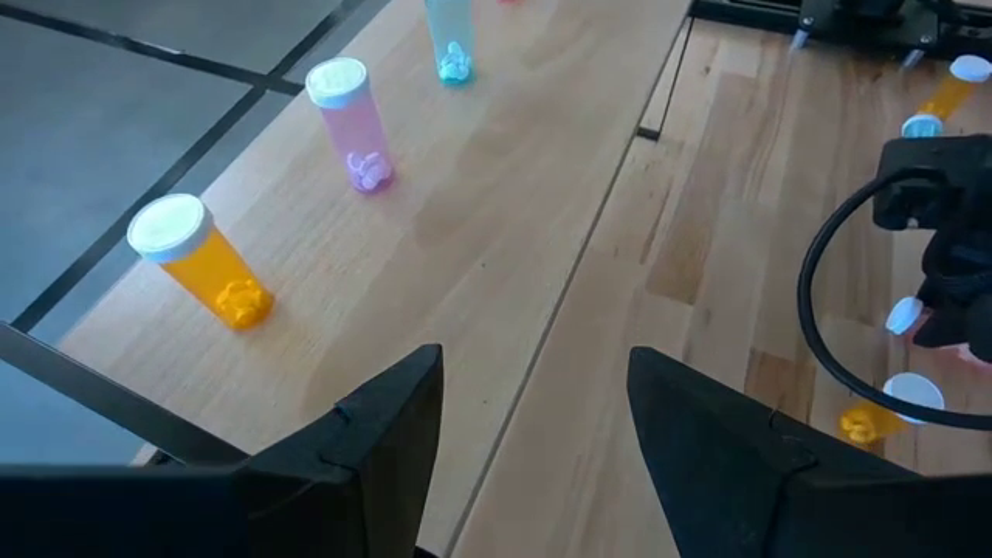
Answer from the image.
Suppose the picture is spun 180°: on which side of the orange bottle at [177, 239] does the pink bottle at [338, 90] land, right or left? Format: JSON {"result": "left"}
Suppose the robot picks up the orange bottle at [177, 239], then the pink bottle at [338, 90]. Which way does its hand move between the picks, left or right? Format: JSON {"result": "right"}
